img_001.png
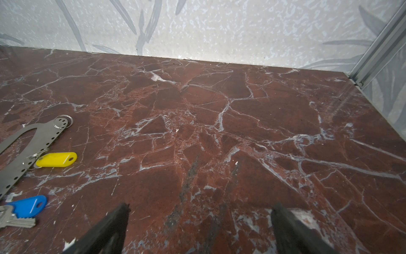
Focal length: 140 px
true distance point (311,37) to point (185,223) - 17.8 inches.
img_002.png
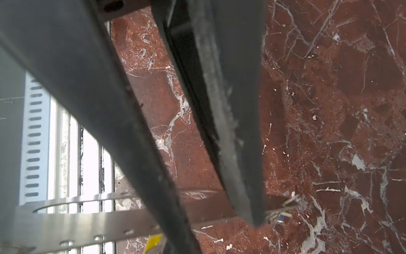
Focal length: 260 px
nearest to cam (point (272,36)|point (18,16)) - Point (18,16).
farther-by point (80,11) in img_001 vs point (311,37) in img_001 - 2.6 inches.
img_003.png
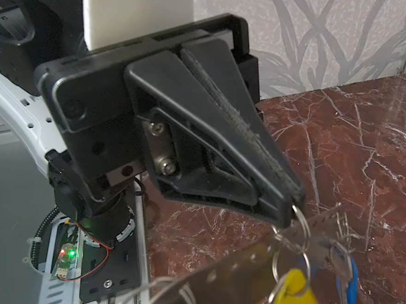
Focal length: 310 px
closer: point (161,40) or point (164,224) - Point (161,40).
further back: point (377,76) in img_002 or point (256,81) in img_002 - Point (377,76) in img_002.
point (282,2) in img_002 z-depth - 16.1 inches.
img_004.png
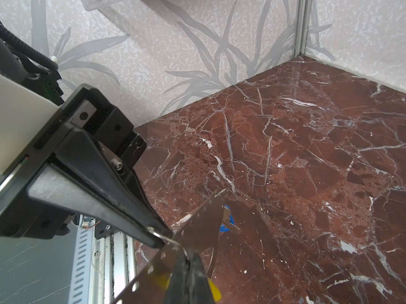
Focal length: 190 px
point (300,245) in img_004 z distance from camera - 13.1 inches.
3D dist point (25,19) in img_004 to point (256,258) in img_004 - 29.3 inches.
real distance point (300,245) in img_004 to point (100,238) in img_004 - 15.1 inches.
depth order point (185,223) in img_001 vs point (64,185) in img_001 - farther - Point (64,185) in img_001.
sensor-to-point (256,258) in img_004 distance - 13.1 inches.
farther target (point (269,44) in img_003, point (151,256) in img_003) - Point (269,44) in img_003.
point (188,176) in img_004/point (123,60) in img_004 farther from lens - Point (123,60) in img_004.
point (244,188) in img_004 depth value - 16.7 inches.
